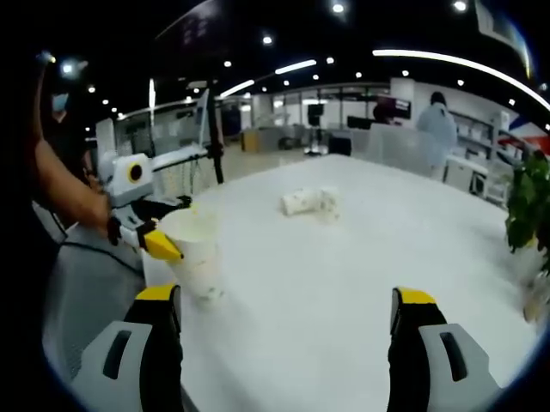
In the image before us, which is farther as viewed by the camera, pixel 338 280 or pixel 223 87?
pixel 223 87

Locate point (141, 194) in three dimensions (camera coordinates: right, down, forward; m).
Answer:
(-0.206, -0.021, 0.204)

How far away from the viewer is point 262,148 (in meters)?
5.176

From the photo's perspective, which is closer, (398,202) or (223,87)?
(398,202)

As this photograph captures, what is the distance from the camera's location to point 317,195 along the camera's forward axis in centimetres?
44.9

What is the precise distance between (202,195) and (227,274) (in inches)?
16.97

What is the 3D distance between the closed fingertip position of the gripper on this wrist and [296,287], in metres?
0.157

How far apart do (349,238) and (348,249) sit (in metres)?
0.039

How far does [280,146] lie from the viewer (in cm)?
533.9

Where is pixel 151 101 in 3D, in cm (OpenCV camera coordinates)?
(-419.9, -341.1, 388.4)

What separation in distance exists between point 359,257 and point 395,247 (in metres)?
0.096

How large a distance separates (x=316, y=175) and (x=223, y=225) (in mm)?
483

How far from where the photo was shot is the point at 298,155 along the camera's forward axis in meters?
4.741

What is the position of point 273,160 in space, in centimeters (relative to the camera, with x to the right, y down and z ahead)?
(-24.2, -120.7, 441.2)

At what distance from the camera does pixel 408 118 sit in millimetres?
2163

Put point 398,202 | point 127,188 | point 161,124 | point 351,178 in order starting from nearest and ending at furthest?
point 127,188
point 398,202
point 351,178
point 161,124

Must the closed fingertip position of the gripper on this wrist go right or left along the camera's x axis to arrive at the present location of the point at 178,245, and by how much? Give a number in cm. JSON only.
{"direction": "left", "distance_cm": 11.9}

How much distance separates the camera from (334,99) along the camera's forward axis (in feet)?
15.677

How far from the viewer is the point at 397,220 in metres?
0.424

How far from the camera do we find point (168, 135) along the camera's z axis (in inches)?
183.75

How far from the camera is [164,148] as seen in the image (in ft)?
15.471

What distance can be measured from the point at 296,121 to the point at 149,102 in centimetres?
494.8

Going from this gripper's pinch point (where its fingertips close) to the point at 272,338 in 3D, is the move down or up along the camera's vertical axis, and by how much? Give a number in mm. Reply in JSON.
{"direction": "down", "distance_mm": 111}

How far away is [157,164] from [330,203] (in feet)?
2.178

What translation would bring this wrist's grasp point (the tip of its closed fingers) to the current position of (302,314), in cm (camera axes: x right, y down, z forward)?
(1.6, 9.2, 9.4)

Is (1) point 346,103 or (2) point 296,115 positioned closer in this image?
(1) point 346,103

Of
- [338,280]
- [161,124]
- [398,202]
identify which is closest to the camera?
[338,280]
